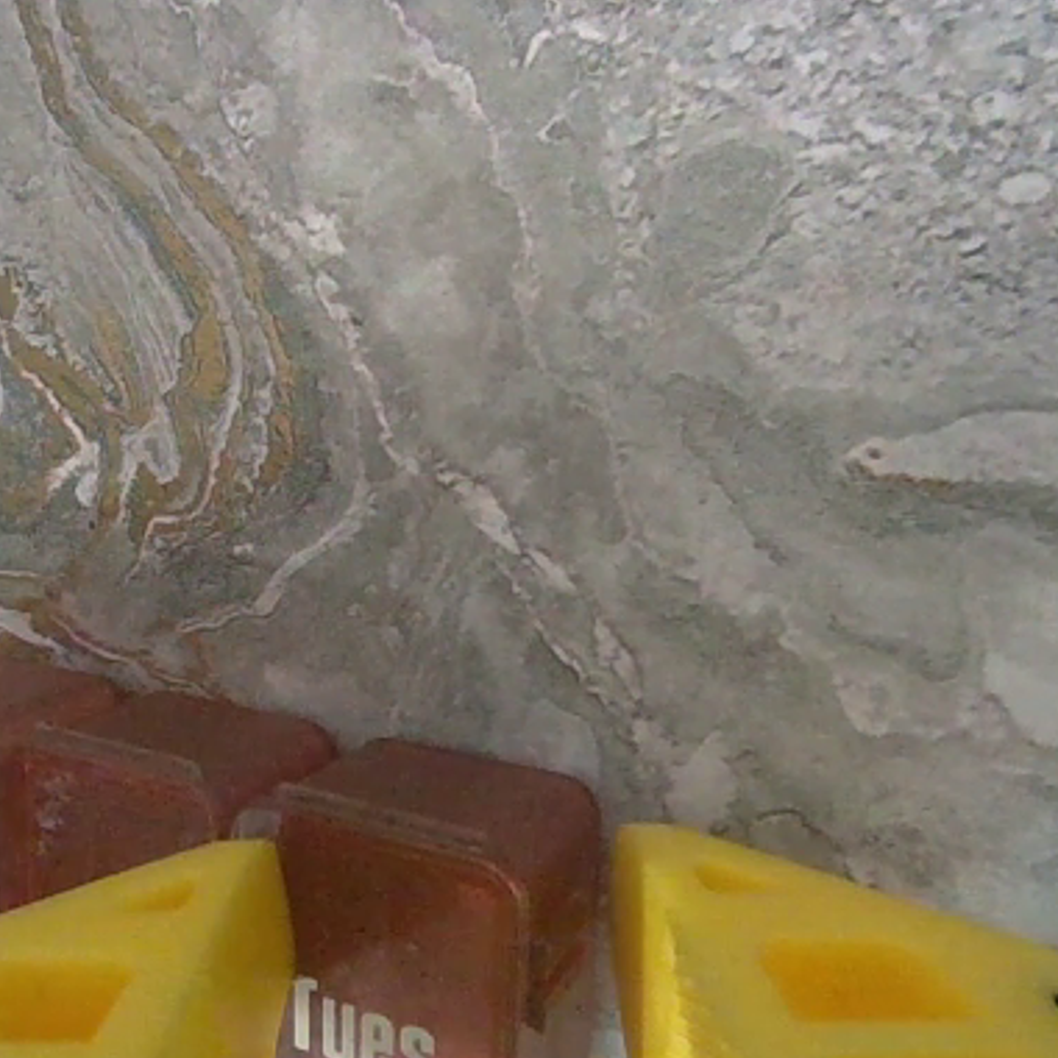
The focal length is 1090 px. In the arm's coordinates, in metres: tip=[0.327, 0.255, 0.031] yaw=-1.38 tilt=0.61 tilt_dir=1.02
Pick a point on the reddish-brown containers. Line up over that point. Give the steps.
Reddish-brown containers: pixel (432, 872)
Spot straight below the gripper: (447, 883)
Gap right in the picture: about 0.002 m
Gap up in the picture: about 0.004 m
Picture right, in the arm's axes = (cos(yaw), sin(yaw)) = (cos(-1.38), sin(-1.38)) = (0.190, -0.982)
Picture up, in the arm's axes = (-sin(yaw), cos(yaw)) = (0.982, 0.190)
Move = gap right * picture right + gap up * picture up = 0.002 * (0.190, -0.982) + 0.004 * (0.982, 0.190) = (0.004, -0.001) m
Target = tip + move = (0.327, 0.255) + (0.004, -0.001) = (0.331, 0.254) m
Distance to move = sqrt(0.004^2 + (-0.001)^2) = 0.004 m
Lined up before moving (within 0.02 m)? 0.004 < 0.02, so yes
